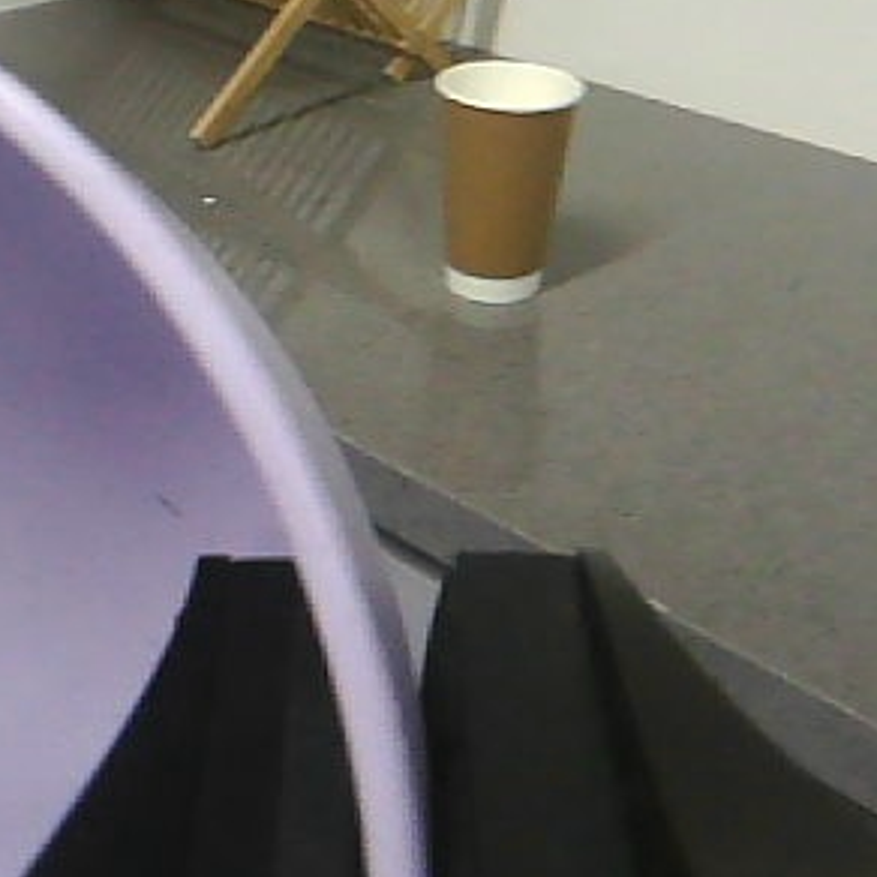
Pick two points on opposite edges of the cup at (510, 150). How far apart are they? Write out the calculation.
True size: about 14.7 cm
Edges: (510, 61), (510, 301)
Size in the image = 301 - 61 = 240 px
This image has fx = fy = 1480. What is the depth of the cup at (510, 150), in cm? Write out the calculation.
Depth = focal length * true size / size in the image = 1480 * 14.7 / 240 = 90.7 cm
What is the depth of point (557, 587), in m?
0.114
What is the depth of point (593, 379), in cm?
82.9
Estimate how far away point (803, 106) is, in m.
1.178
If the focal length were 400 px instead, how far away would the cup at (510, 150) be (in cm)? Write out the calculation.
Depth = focal length * true size / size in the image = 400 * 14.7 / 240 = 24.5 cm
